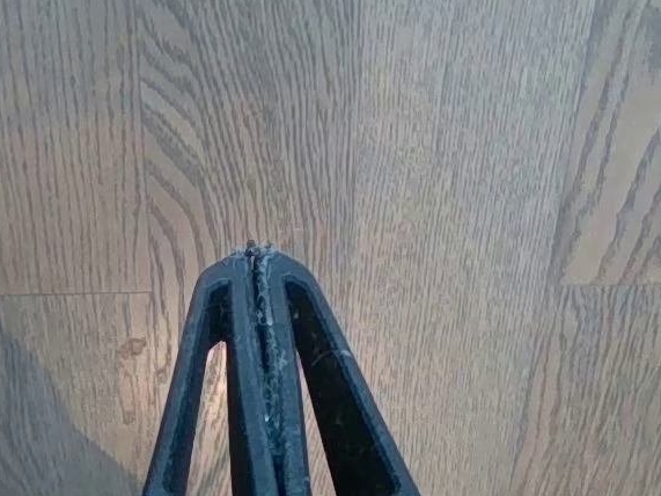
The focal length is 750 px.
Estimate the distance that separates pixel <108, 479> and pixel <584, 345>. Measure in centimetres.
Approximately 33.3 centimetres.
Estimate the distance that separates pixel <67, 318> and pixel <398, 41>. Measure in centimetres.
Approximately 26.0 centimetres.
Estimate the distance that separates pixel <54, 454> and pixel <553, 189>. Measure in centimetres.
Approximately 36.8 centimetres.
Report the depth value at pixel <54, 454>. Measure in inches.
I'd estimate 19.3 inches.
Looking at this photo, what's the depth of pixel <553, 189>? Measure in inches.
Maybe 18.5 inches.
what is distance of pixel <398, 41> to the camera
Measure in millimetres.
Looks like 432 millimetres.
